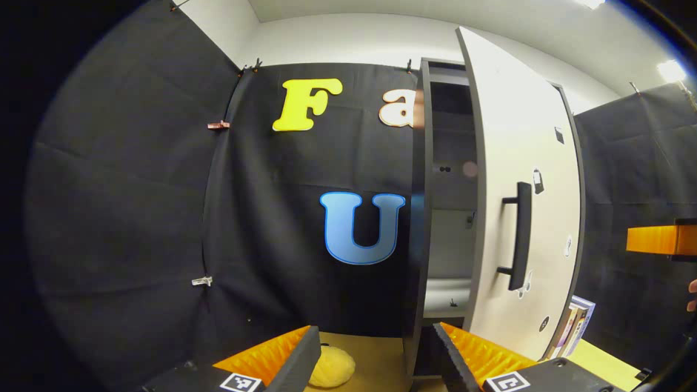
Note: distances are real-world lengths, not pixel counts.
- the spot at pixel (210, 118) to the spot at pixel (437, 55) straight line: 1.14 metres
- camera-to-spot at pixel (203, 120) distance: 0.80 metres
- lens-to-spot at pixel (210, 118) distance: 0.85 metres
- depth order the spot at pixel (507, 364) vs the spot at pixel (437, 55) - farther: the spot at pixel (437, 55)
